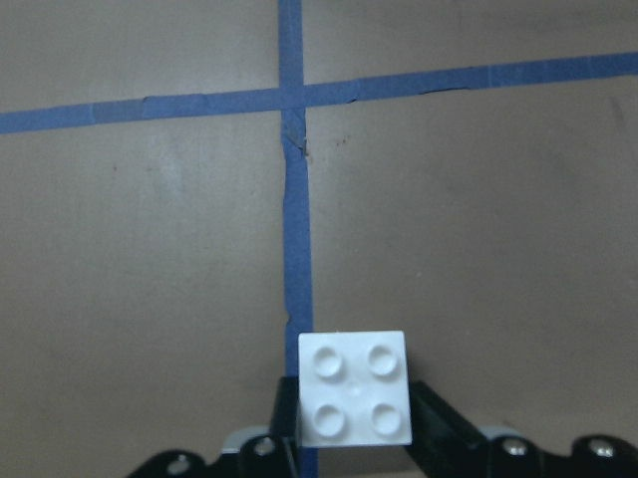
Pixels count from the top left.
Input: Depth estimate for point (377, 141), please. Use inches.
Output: 6.9 inches
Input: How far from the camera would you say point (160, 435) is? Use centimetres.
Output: 15.7 centimetres
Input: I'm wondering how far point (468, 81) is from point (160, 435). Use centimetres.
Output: 17.0 centimetres
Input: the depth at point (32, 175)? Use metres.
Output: 0.188 metres
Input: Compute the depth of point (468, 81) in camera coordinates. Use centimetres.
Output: 17.8 centimetres
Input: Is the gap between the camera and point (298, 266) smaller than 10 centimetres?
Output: nope
